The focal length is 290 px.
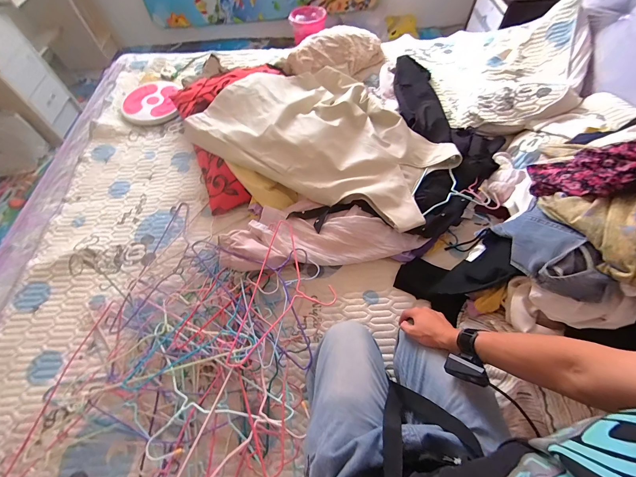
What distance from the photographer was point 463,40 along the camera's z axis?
4.201ft

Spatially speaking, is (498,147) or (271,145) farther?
(498,147)

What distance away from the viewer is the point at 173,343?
67.9cm

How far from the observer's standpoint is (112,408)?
24.39 inches

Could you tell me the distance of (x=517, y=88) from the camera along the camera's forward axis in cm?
97.5

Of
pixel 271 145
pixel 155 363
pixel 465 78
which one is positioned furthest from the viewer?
pixel 465 78

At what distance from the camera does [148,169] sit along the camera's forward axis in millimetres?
1049

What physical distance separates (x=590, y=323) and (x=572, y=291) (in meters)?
0.07

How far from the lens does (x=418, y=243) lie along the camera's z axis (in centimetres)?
80.5

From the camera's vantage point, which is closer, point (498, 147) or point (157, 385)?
point (157, 385)

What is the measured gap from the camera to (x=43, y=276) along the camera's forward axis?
81.2 centimetres

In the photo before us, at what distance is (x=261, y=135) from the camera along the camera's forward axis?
34.64 inches

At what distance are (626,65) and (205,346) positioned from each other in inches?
56.79

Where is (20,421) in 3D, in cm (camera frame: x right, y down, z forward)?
(-65.4, 40.3, 62.5)

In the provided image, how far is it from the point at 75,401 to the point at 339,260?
700mm

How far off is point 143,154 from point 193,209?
0.36 metres

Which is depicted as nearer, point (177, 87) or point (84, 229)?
point (84, 229)

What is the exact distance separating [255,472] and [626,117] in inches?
51.90

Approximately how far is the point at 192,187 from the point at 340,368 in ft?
2.54

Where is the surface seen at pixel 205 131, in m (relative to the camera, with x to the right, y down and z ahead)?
(-0.354, -0.338, 0.900)

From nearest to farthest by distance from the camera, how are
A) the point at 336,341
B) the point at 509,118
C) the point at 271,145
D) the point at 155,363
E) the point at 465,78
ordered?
the point at 336,341
the point at 155,363
the point at 271,145
the point at 509,118
the point at 465,78

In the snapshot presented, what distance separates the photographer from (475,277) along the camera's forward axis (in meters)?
0.72

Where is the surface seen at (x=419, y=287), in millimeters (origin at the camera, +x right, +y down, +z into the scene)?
(276, 134, 780)
